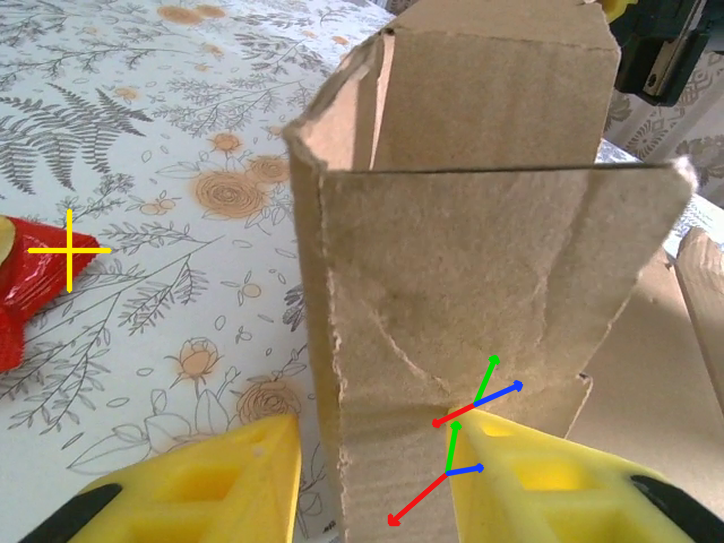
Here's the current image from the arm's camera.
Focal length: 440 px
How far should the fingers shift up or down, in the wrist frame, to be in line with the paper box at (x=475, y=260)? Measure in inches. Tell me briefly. Jog 1.7 inches up.
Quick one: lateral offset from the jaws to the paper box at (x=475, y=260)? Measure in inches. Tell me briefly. It comes to 0.6 inches right.
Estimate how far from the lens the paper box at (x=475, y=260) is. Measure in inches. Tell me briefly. Its depth is about 2.7 inches.
